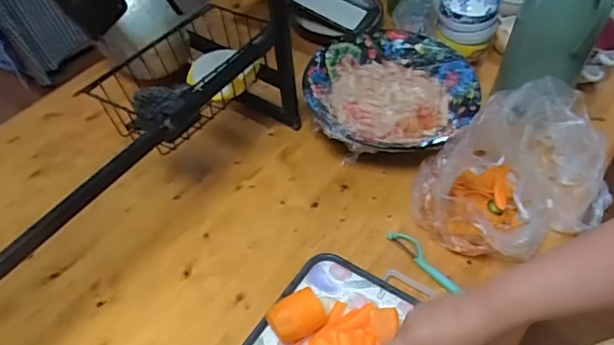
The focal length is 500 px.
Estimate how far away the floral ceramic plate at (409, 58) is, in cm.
86.0
